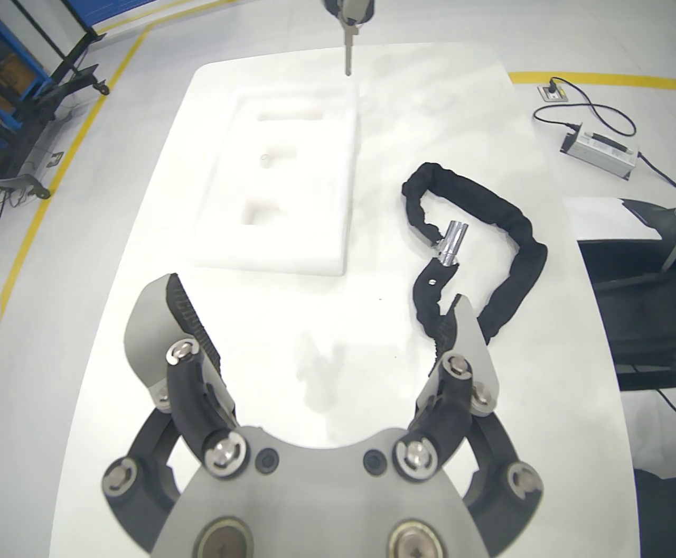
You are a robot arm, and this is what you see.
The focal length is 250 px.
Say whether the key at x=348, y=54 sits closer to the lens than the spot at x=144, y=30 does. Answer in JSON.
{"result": true}

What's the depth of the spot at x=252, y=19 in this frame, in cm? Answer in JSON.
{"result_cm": 180.2}

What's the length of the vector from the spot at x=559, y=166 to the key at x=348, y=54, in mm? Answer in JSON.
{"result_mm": 1171}

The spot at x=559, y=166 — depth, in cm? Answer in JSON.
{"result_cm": 95.1}

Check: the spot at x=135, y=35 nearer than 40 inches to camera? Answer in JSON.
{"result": false}

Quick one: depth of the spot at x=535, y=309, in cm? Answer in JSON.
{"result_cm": 26.2}

